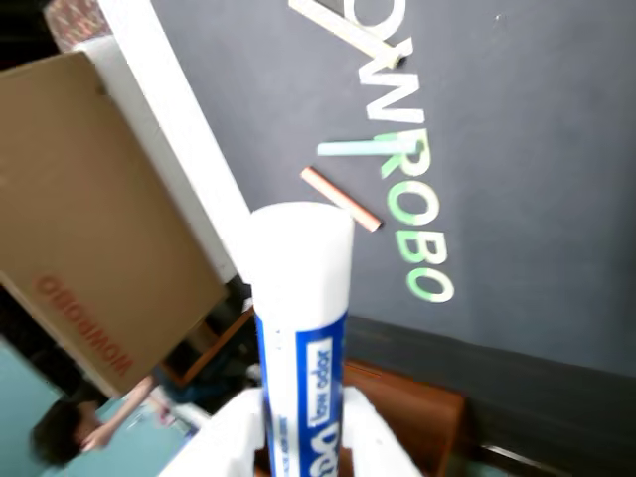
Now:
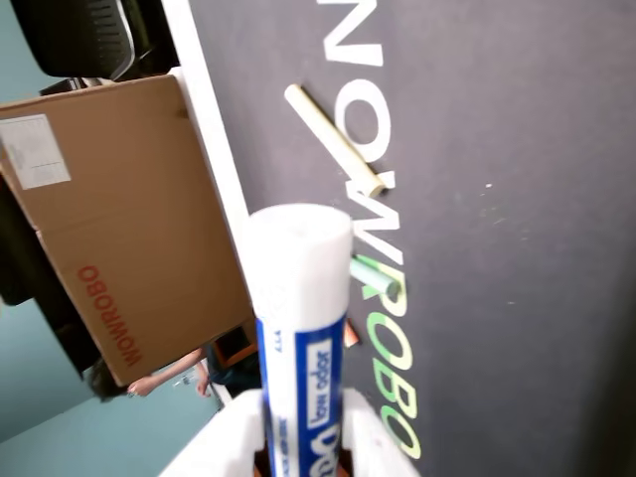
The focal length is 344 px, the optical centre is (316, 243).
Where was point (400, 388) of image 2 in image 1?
[427, 241]
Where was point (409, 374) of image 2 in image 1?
[436, 222]
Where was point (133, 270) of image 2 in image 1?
[96, 271]
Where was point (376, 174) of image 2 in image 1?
[393, 47]
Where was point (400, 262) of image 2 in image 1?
[421, 120]
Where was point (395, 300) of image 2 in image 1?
[417, 160]
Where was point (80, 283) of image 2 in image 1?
[43, 297]
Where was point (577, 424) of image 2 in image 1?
[582, 172]
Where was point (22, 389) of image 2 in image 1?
out of view
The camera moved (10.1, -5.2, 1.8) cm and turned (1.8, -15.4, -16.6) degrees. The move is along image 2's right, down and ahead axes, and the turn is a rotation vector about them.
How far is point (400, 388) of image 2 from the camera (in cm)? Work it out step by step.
In image 1: (427, 241)
Lens distortion: small
With the camera's turn undone = (427, 241) rotated by (-1.8, 15.4, 16.6) degrees = (534, 303)
Shift in x = 534 - 400 = 134 px
Pixels from centre = 534 - 316 = 218 px
Depth = (focal length * move right - pixels from centre * move ahead) / shift = (344 * 10.1 - 218 * 1.8) / 134 = (3474.4 - 392.4) / 134 = 3082 / 134 = 23.0 cm
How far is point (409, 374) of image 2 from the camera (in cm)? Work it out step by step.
In image 1: (436, 222)
Lens distortion: small
With the camera's turn undone = (436, 222) rotated by (-1.8, 15.4, 16.6) degrees = (552, 285)
Shift in x = 552 - 409 = 143 px
Pixels from centre = 552 - 316 = 236 px
Depth = (focal length * move right - pixels from centre * move ahead) / shift = (344 * 10.1 - 236 * 1.8) / 143 = (3474.4 - 424.8) / 143 = 3049.6 / 143 = 21.3 cm
